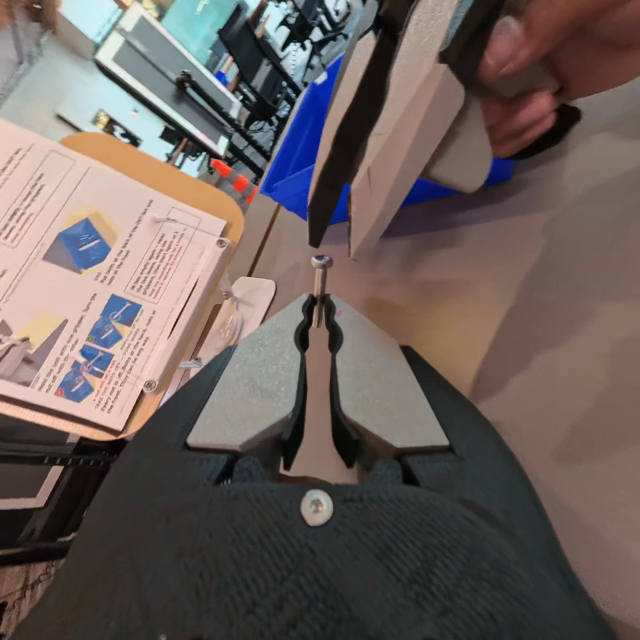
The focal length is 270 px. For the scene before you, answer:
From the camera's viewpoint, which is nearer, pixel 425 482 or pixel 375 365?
pixel 425 482

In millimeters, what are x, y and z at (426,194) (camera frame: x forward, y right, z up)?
(291, 115, 136)

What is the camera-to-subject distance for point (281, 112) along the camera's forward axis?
11.015 feet

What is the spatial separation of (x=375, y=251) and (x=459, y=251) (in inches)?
3.91

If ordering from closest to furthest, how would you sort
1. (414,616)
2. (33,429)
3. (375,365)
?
(414,616), (375,365), (33,429)

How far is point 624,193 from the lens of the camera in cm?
18.4

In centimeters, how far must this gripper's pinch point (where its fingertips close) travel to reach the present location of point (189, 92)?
93.1

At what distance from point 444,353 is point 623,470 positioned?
11.1 cm

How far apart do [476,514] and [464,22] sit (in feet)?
0.412

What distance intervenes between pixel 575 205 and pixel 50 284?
1.674ft

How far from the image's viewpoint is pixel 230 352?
9.2 cm

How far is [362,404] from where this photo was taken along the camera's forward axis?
0.074m

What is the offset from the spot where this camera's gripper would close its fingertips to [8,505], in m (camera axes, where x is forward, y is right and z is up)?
(0.415, -0.658, -0.406)

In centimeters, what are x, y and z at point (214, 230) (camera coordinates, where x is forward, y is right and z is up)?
(35.6, -14.0, 11.9)

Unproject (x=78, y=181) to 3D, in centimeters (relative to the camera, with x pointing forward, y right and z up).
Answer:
(32.5, -29.3, 16.8)

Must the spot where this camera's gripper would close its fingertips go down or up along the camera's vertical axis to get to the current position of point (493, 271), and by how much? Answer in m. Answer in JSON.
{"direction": "up", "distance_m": 0.025}

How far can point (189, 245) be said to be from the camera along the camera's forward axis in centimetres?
34.7

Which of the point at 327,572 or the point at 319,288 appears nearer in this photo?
the point at 327,572

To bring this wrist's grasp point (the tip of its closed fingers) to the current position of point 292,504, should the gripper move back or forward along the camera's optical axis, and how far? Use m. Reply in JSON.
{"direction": "back", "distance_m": 0.102}

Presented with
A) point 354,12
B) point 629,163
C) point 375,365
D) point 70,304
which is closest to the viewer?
point 375,365

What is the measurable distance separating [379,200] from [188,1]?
786.1 centimetres

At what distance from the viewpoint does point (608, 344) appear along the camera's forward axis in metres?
0.160

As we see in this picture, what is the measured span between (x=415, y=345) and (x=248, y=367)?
0.624ft

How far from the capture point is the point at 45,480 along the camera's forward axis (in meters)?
0.601

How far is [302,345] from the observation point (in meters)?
0.107

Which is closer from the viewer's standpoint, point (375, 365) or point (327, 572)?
point (327, 572)

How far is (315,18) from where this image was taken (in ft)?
9.542
